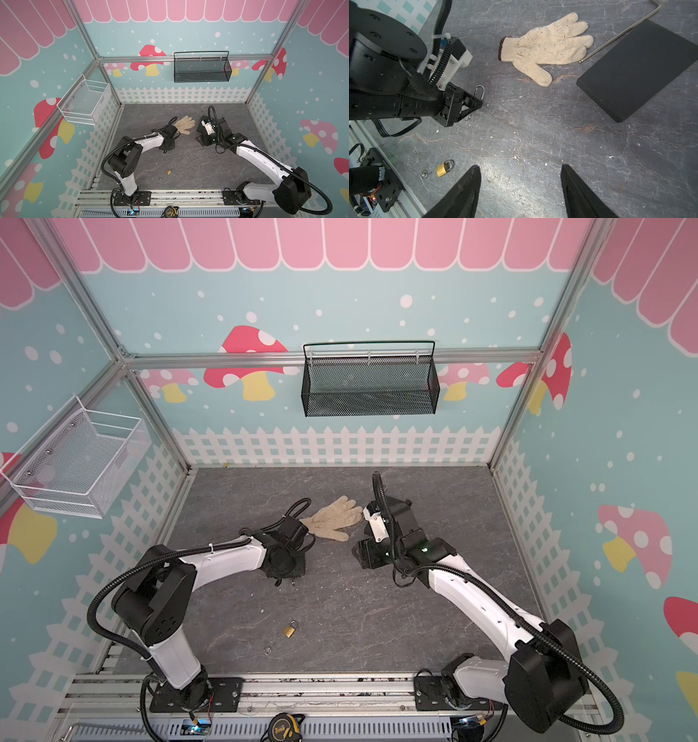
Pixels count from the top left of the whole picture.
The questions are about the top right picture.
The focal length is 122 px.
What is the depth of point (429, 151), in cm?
33.3
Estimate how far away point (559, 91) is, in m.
0.265
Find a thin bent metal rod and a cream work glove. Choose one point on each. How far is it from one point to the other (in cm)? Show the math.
Thin bent metal rod: pixel (619, 35), depth ≈ 24.9 cm
Cream work glove: pixel (547, 46), depth ≈ 29.3 cm
Gap in the image plane ≈ 13.8 cm
Depth gap = 29.3 − 24.9 = 4.4 cm
Straight-line distance = √(gap in the image plane² + depth gap²) = √(13.8² + 4.4²) = 14.5 cm
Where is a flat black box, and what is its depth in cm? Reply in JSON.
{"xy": [638, 69], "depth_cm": 20.7}
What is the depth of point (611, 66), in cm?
22.2
